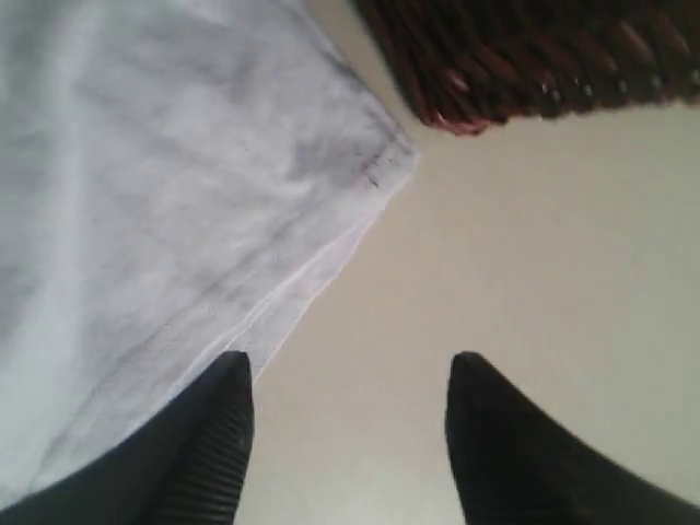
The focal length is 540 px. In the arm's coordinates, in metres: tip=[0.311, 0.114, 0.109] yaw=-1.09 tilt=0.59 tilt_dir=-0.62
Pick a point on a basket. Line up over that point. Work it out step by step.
Basket: pixel (477, 65)
Where the gripper would land: (191, 290)
Error right in the image ≈ 0.120 m
Error up in the image ≈ 0.102 m
Image right, in the arm's axes = (cos(yaw), sin(yaw)) = (cos(-1.09), sin(-1.09)) = (0.462, -0.887)
Image up, in the arm's axes = (-sin(yaw), cos(yaw)) = (0.887, 0.462)
Move = error right × image right + error up × image up = 0.120 × (0.462, -0.887) + 0.102 × (0.887, 0.462) = (0.146, -0.059) m
Goal = tip + move = (0.311, 0.114) + (0.146, -0.059) = (0.457, 0.055) m
Length of the move = √(0.146² + (-0.059)²) = 0.157 m
Lined up to begin with (within 0.02 m)? 0.157 ≥ 0.02, so no
